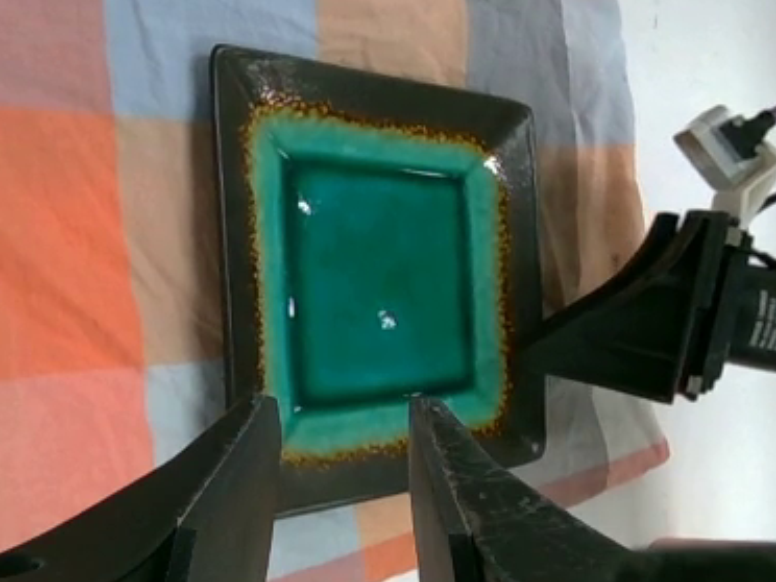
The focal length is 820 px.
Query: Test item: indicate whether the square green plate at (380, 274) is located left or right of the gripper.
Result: Right.
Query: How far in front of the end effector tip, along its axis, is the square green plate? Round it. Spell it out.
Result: Twenty centimetres.
